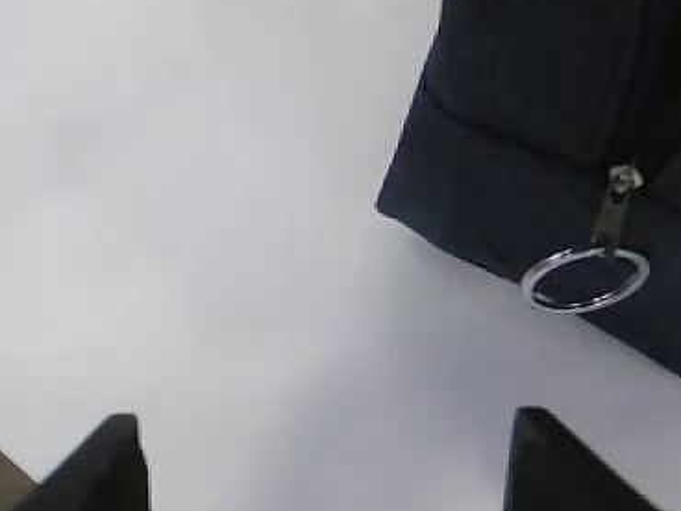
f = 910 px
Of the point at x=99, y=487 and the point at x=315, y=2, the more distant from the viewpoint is the point at x=315, y=2.
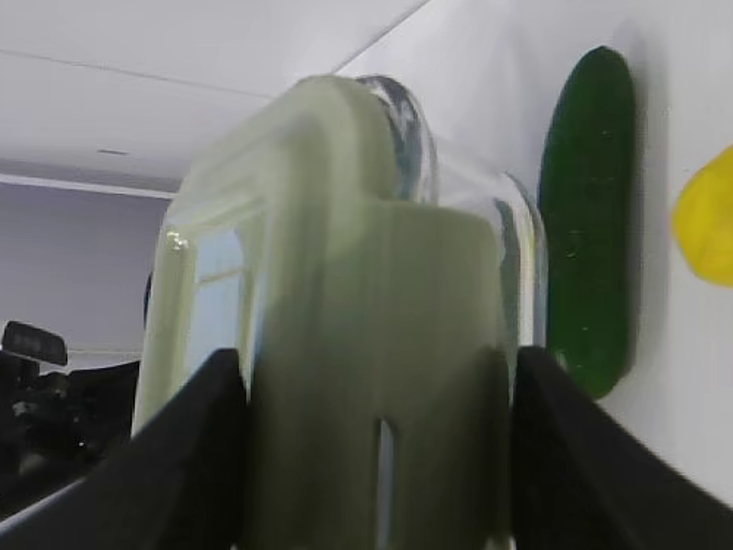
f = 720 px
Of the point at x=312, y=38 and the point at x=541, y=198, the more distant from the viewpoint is the point at x=312, y=38.
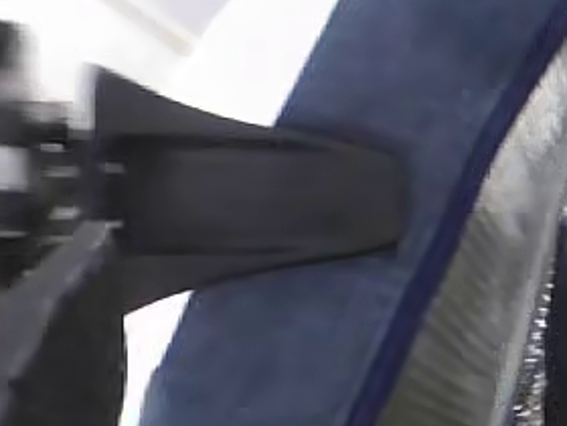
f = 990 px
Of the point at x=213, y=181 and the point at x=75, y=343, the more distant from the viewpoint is the point at x=213, y=181.
